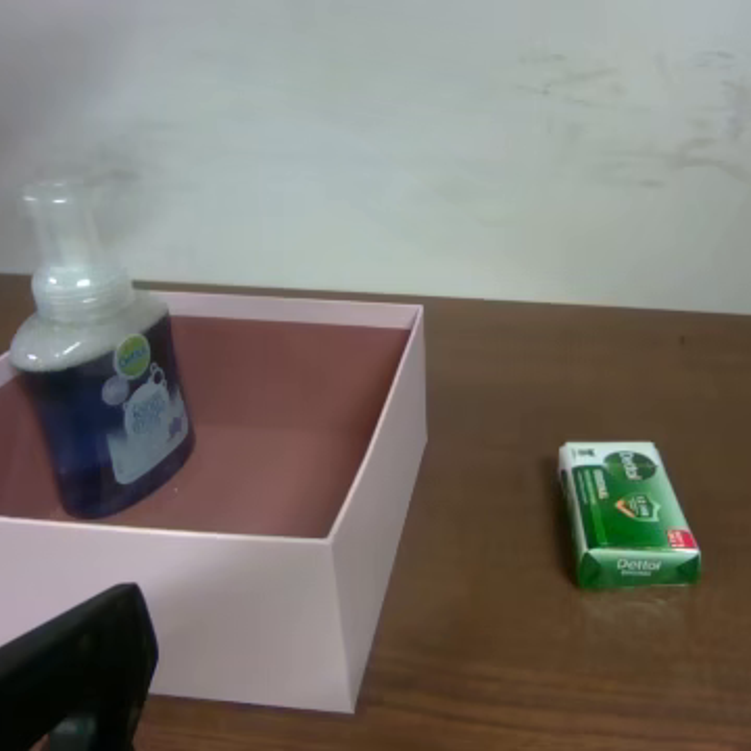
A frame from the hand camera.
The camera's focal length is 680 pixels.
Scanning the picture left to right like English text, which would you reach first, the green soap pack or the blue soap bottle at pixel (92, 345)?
The blue soap bottle
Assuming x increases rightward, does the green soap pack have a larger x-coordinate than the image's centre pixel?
Yes
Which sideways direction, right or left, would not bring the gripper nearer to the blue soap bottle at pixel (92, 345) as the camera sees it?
Right
